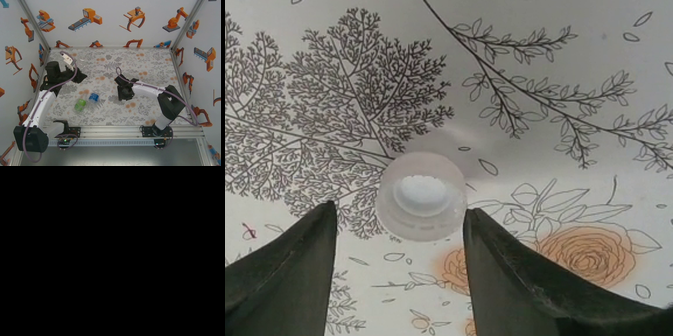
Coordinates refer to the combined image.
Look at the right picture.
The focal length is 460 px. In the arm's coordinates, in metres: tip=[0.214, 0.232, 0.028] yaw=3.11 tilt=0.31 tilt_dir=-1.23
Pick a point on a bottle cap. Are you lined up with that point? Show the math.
Bottle cap: pixel (422, 196)
Where the gripper would land: (403, 194)
Error right in the image ~ 0.006 m
Error up in the image ~ -0.002 m
Image right, in the arm's axes = (cos(yaw), sin(yaw)) = (cos(3.11), sin(3.11)) = (-1.000, 0.032)
Image up, in the arm's axes = (-sin(yaw), cos(yaw)) = (-0.032, -1.000)
Move = error right * image right + error up * image up = 0.006 * (-1.000, 0.032) + (-0.002) * (-0.032, -1.000) = (-0.006, 0.002) m
Goal = tip + move = (0.214, 0.232) + (-0.006, 0.002) = (0.208, 0.234) m
Length of the move = sqrt((-0.006)**2 + 0.002**2) = 0.006 m
Lined up (within 0.02 m)? 0.006 < 0.02, so yes
